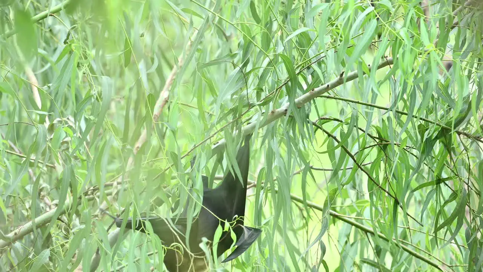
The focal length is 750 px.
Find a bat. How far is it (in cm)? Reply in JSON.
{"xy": [205, 221], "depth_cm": 120.9}
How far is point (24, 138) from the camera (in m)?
1.538
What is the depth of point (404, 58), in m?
0.970
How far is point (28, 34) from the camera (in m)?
0.646
